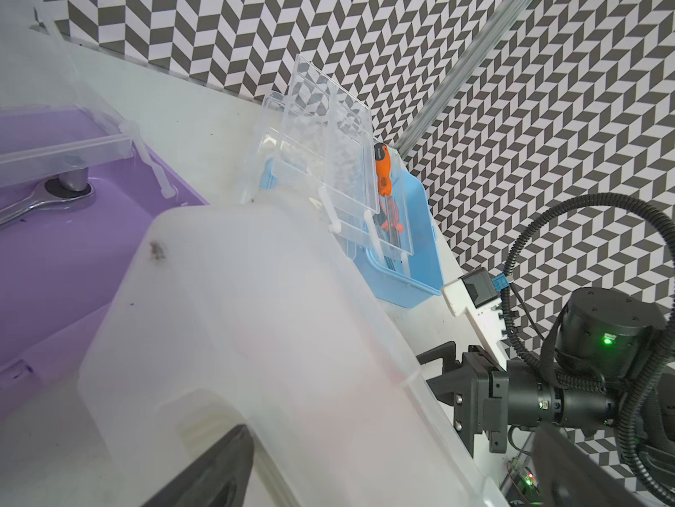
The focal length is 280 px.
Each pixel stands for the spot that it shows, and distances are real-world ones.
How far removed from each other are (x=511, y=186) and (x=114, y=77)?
0.764 meters

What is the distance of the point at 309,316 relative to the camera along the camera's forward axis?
12.6cm

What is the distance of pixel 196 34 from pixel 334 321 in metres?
0.510

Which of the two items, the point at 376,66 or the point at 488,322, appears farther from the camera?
the point at 376,66

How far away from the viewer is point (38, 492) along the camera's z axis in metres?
0.206

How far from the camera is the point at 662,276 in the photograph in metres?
0.452

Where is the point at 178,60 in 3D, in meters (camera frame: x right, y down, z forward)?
(-0.238, -0.275, 0.478)

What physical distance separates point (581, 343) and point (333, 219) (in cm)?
27.3

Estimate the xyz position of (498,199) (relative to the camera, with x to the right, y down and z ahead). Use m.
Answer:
(0.414, -0.128, 0.681)

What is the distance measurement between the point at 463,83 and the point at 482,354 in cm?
74.0

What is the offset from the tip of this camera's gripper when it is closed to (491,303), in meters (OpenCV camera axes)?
(0.135, -0.009, 0.160)

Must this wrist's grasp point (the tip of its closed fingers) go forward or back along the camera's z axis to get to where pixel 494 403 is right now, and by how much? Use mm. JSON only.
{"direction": "forward", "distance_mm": 129}

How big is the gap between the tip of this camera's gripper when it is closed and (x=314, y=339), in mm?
40

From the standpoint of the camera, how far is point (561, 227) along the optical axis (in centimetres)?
57.8

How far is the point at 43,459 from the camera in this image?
0.214m

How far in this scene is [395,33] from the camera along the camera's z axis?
0.587 m

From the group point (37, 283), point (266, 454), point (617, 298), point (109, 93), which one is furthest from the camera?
point (109, 93)

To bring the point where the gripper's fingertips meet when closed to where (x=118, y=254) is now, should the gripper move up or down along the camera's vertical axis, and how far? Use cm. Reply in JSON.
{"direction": "up", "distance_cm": 5.2}

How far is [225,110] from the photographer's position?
0.516 meters

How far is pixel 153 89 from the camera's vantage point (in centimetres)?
45.2

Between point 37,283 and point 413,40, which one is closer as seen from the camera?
point 37,283

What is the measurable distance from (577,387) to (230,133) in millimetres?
553

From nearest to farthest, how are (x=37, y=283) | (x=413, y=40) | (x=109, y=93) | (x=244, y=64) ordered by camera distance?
(x=37, y=283) < (x=109, y=93) < (x=244, y=64) < (x=413, y=40)

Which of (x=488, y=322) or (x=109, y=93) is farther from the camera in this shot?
(x=109, y=93)

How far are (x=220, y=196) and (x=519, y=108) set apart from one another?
26.88 inches

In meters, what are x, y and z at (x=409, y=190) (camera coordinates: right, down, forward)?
(0.163, -0.129, 0.618)

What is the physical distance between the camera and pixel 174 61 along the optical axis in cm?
47.6
